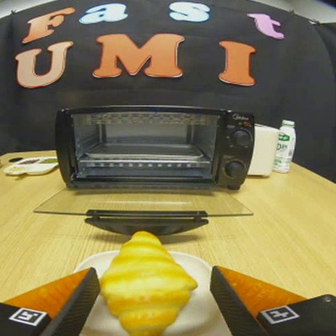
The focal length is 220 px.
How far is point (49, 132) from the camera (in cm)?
88.1
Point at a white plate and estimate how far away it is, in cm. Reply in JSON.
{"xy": [205, 324], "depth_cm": 14.5}
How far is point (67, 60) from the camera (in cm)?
72.5
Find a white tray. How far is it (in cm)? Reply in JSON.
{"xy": [32, 165], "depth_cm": 58.0}
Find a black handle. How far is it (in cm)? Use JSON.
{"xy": [146, 220], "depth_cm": 26.1}
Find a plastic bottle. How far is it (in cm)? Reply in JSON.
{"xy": [284, 145], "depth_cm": 53.0}
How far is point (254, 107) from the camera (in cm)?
80.2
